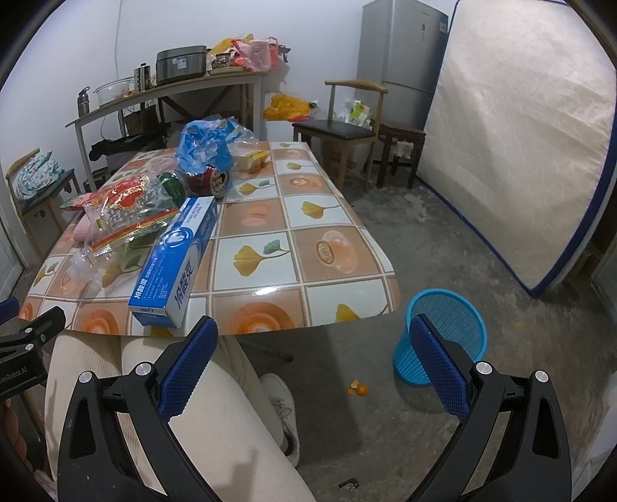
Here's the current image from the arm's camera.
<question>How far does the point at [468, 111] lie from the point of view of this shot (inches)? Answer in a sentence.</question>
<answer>The image puts the point at [468, 111] at a depth of 41.7 inches.</answer>
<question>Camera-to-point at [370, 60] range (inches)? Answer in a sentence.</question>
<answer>The point at [370, 60] has a depth from the camera of 56.3 inches.</answer>
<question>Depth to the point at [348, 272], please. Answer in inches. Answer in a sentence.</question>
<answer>Measured from the camera, the point at [348, 272] is 10.9 inches away.</answer>
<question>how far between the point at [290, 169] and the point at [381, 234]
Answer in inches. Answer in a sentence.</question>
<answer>The distance from the point at [290, 169] to the point at [381, 234] is 29.2 inches.</answer>
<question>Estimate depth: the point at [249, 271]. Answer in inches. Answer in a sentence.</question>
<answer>The z-distance from the camera to the point at [249, 271] is 10.5 inches.</answer>
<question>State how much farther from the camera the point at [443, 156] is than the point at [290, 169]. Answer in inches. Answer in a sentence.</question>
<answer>Depth-wise, the point at [443, 156] exceeds the point at [290, 169] by 34.8 inches.</answer>
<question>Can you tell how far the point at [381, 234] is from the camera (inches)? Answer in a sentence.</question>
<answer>Relative to the camera, the point at [381, 234] sits at a depth of 44.2 inches.</answer>
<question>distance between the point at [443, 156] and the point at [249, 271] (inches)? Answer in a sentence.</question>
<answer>The 3D distance between the point at [443, 156] and the point at [249, 271] comes to 63.9 inches.</answer>
